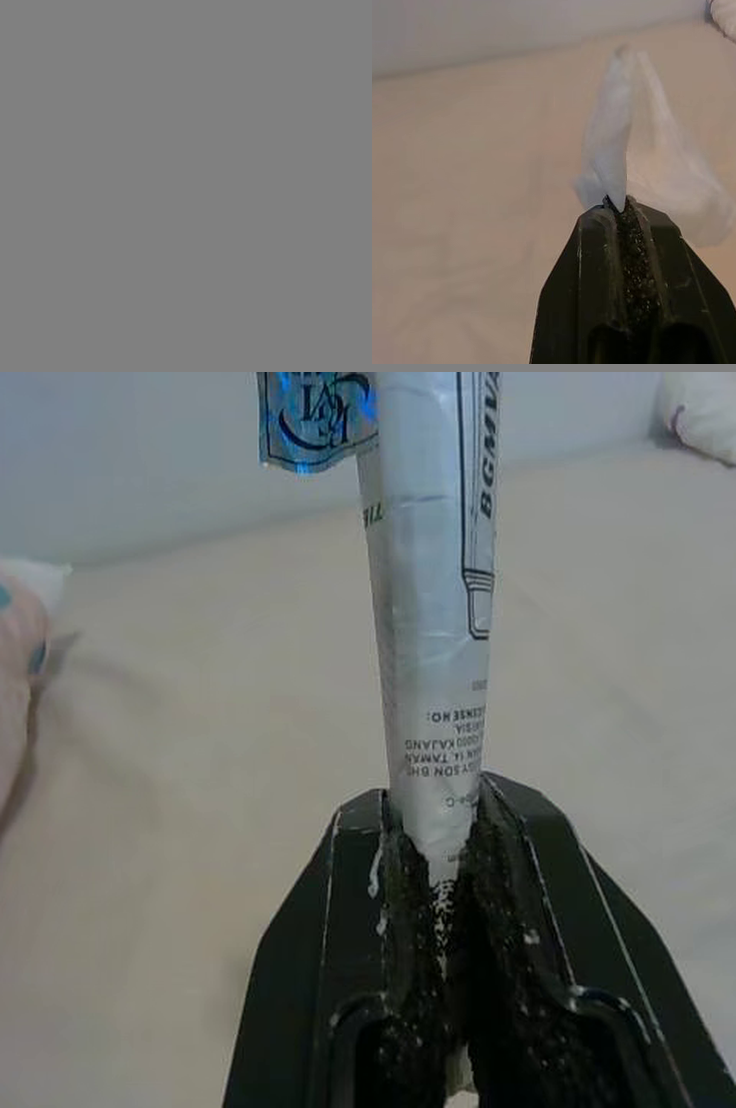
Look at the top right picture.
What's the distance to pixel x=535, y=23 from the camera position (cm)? 82.5
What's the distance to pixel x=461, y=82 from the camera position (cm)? 76.4
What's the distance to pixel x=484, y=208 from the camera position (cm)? 39.5
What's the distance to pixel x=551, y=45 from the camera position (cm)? 84.5
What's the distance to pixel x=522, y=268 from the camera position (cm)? 31.2
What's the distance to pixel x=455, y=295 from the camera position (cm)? 30.4
